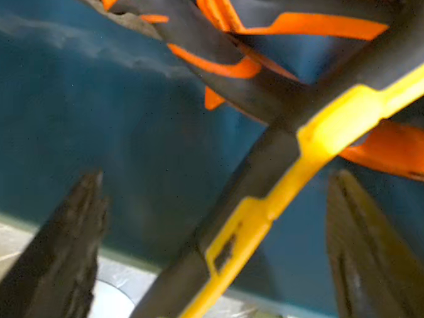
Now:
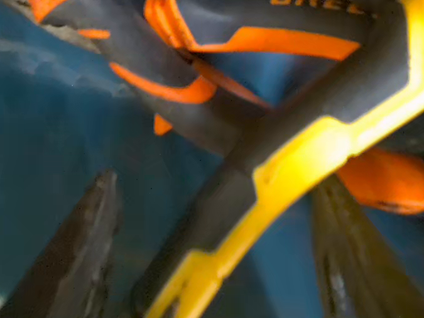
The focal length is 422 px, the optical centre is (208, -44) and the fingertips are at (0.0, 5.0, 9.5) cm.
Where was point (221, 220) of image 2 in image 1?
[269, 172]
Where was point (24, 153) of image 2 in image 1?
[92, 124]
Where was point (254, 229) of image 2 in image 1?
[298, 180]
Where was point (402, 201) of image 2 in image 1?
out of view
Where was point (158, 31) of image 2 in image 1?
[209, 16]
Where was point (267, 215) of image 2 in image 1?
[309, 167]
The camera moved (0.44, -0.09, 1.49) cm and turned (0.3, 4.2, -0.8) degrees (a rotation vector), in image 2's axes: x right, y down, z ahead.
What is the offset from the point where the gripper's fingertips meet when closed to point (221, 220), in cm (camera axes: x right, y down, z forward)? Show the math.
Match in image 1: (269, 172)
Lens distortion: small
With the camera's turn undone = (269, 172) rotated by (-0.3, -4.2, 0.8) degrees = (235, 174)
Shift in y = 174 − 220 = -46 px
Pixels from centre = 174 − (-44) = 218 px
Depth = (focal length × move down − pixels from centre × move ahead) ÷ shift = (422 × (-0.09) − 218 × 1.49) ÷ (-46) = (-37.98 − 324.82) ÷ (-46) = -362.8 ÷ (-46) = 7.9 cm
Right of the camera ≈ 0.2 cm
Down from the camera ≈ 4.6 cm
From the fingertips = (right, down, depth) − fingertips = (0.2, 4.6, 7.9) − (0.0, 5.0, 9.5) = (0.2, -0.4, -1.6) cm
Between the fingers? maybe
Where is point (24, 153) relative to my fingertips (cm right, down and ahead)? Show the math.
Match in image 1: (92, 124)
Lens distortion: small
With the camera's turn undone = (92, 124) rotated by (-0.3, -4.2, 0.8) degrees = (55, 129)
Shift in x = 55 − 24 = 31 px
Pixels from centre = 55 − 208 = -153 px
Depth = (focal length × move right − pixels from centre × move ahead) ÷ shift = (422 × 0.44 − (-153) × 1.49) ÷ 31 = (185.68 − (-227.97)) ÷ 31 = 413.65 ÷ 31 = 13.3 cm
Right of the camera ≈ -5.9 cm
Down from the camera ≈ 5.9 cm
From the fingertips = (right, down, depth) − fingertips = (-5.9, 5.9, 13.3) − (0.0, 5.0, 9.5) = (-5.9, 0.9, 3.8) cm
Between the fingers? no
